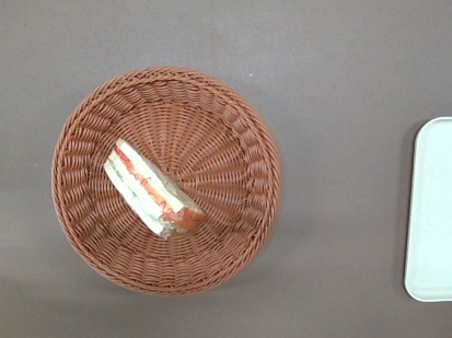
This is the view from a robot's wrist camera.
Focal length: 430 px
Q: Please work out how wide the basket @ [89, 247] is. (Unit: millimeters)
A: about 291 millimeters
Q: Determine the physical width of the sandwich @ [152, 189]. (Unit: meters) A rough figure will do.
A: about 0.06 meters
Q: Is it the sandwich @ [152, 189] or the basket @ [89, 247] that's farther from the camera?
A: the basket
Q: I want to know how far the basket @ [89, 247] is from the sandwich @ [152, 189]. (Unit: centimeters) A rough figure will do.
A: about 14 centimeters
